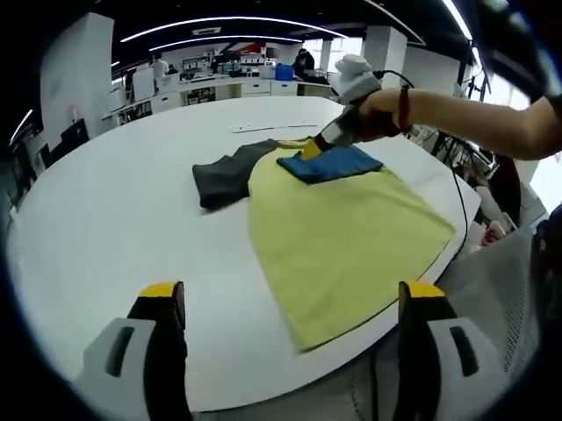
If I drew a straight line from the dark grey sleeve near x=219, y=175 to the spot at pixel x=319, y=202, how long would it be, in mm? 172 millimeters.
How far from the camera would you say the dark grey sleeve near x=219, y=175 is, in mm? 298 millimeters.
Compare the depth of the spot at pixel x=393, y=175 and the spot at pixel x=422, y=270. Which is farther? The spot at pixel x=393, y=175.
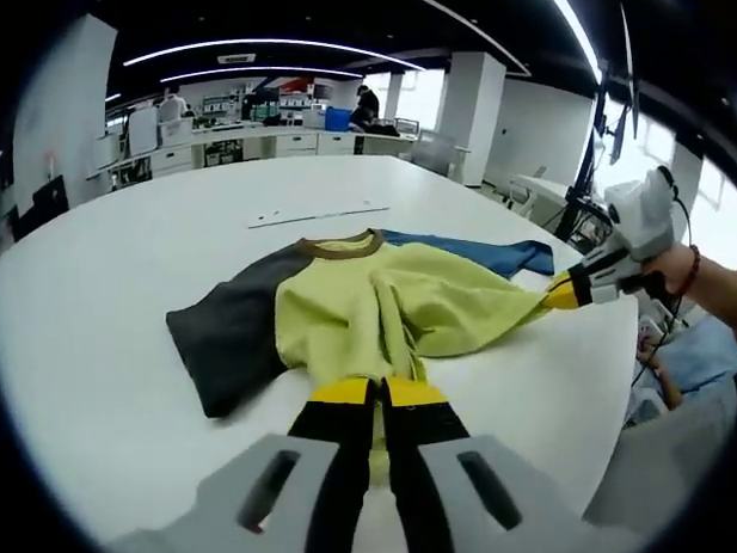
If I drew a straight line from the thin pale strip near x=330, y=215 to the dark grey sleeve near x=225, y=337, how long would it be, in mm? 320 millimeters.
How far from the camera would you say the thin pale strip near x=330, y=215 is, in mm? 457 millimeters.
Compare the depth of the brown collar near x=339, y=245 and the dark grey sleeve near x=225, y=337. Which is farther? The brown collar.
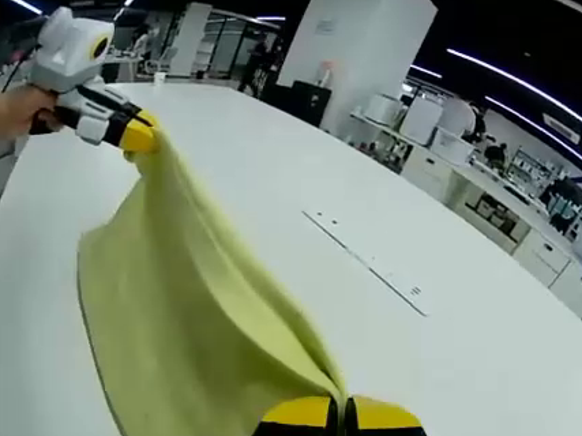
If I drew a straight line from the spot at pixel x=378, y=270 to the spot at pixel x=466, y=405, how long would it be, in mm? 253 millimeters.
How far from the camera would you say the spot at pixel x=177, y=390 is, in mm? 179 millimeters.
Compare the depth of the spot at pixel x=375, y=25 and the spot at pixel x=378, y=270. Which is farther? The spot at pixel x=375, y=25.
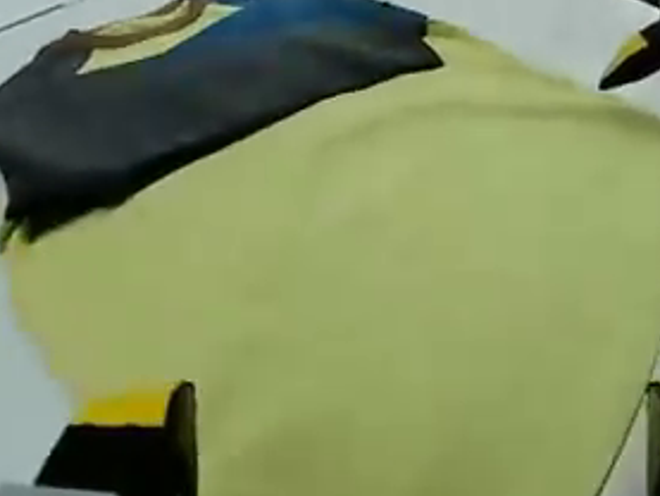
If I drew a straight line from the spot at pixel x=470, y=373 to the spot at pixel x=34, y=122, how long would it be, in mm? 266 millimeters.
How far from the camera would you say the spot at pixel x=439, y=370 is, in mm? 174 millimeters.
Compare the depth of the spot at pixel x=260, y=230 and the spot at pixel x=34, y=122. Which is farther? The spot at pixel x=34, y=122.
